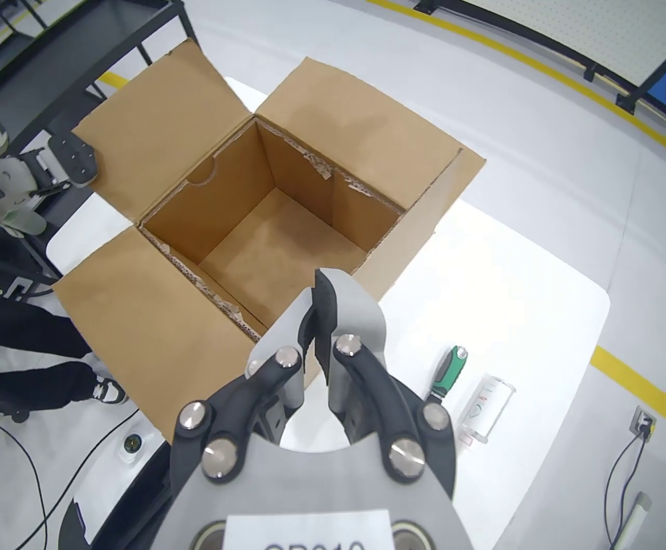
Is the spot at pixel 559,366 further back in the scene than the spot at pixel 202,443? Yes or no?
Answer:
Yes.
What's the as-the-crow-flies distance from the small tool handle at pixel 449,366 to the spot at pixel 175,151? Reply in plain English.
Answer:
Around 50.8 cm.
Is the small cylindrical container at pixel 485,408 less than 10 cm from the camera? Yes or no?
Answer:
No.
